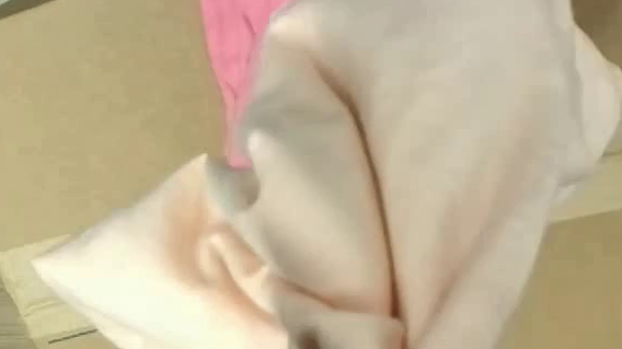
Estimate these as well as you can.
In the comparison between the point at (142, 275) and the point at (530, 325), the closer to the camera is the point at (142, 275).
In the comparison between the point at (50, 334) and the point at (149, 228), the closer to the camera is the point at (149, 228).
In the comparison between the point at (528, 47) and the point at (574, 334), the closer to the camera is the point at (528, 47).
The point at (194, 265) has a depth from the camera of 16.3 cm.
